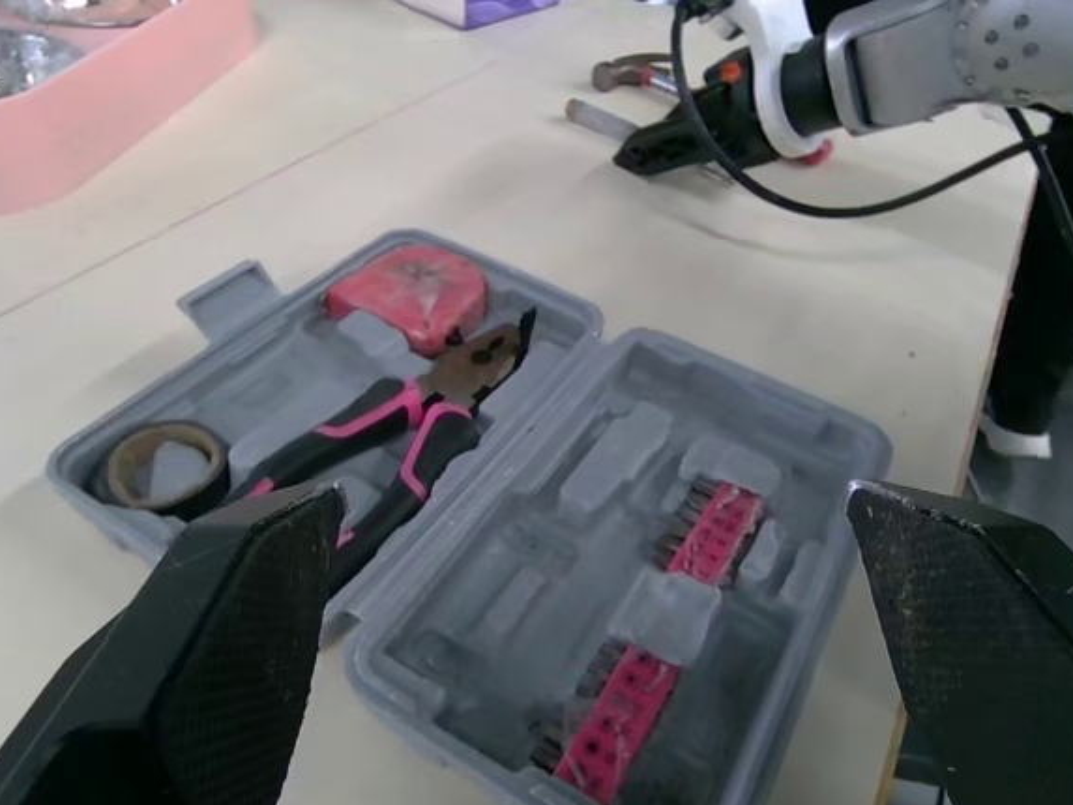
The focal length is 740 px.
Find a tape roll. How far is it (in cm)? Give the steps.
Location: (113, 485)
Edge pixels: (108, 453), (228, 480)
Size in the image = sqrt((228 - 108)**2 + (480 - 453)**2) = 123 px
Real size ~ 4.4 cm
Distance from the camera = focal length * real size / size in the image = 740 * 4.4 / 123 = 26.5 cm
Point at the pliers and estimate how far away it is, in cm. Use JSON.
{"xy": [435, 403], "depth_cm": 28.8}
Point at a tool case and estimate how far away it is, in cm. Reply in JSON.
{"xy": [476, 618], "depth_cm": 23.2}
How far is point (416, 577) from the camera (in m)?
0.234
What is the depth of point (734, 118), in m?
0.404
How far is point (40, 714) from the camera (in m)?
0.057
